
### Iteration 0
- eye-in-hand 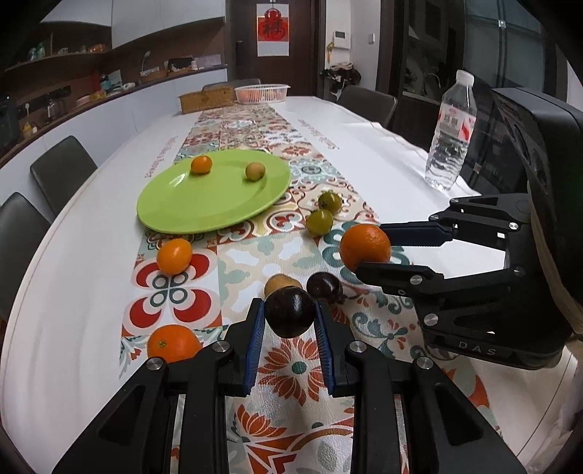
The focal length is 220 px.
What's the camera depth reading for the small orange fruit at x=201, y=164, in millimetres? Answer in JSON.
{"value_mm": 315}
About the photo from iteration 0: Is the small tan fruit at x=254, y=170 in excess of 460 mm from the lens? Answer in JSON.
{"value": false}
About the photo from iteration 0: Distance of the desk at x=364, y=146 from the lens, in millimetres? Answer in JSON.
{"value_mm": 449}

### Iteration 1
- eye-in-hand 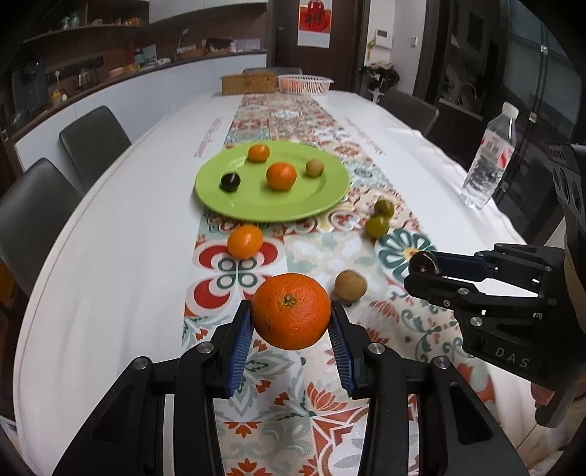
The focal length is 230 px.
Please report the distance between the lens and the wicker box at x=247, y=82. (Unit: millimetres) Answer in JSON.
{"value_mm": 809}
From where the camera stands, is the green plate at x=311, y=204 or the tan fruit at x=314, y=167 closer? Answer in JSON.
{"value": "green plate"}

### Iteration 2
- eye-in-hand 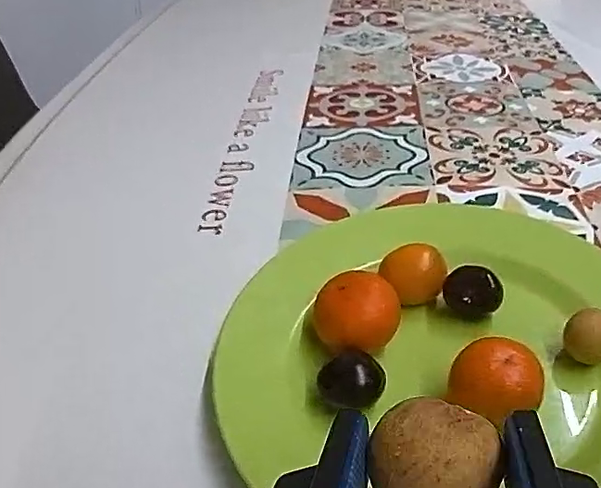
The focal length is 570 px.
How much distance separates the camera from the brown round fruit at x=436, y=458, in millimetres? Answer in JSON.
{"value_mm": 101}
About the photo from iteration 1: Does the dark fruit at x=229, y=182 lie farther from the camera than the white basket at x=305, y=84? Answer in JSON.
{"value": false}
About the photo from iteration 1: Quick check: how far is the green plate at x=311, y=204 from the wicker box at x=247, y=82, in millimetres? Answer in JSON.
{"value_mm": 915}
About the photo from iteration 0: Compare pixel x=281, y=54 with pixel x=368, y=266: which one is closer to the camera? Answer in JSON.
{"value": "pixel x=368, y=266"}
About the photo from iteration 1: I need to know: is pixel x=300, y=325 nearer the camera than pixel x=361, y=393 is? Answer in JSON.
{"value": false}
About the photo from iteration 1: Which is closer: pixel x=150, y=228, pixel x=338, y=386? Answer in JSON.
{"value": "pixel x=338, y=386"}
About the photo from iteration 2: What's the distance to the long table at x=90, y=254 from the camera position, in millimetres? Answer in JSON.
{"value_mm": 358}
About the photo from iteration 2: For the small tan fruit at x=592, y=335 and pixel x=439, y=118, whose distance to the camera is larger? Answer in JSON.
{"value": "pixel x=439, y=118"}
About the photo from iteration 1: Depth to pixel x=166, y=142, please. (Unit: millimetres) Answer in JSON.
{"value_mm": 458}
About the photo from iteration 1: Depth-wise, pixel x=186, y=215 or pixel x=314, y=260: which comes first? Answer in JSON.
{"value": "pixel x=314, y=260"}
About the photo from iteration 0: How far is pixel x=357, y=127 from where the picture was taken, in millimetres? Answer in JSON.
{"value_mm": 572}
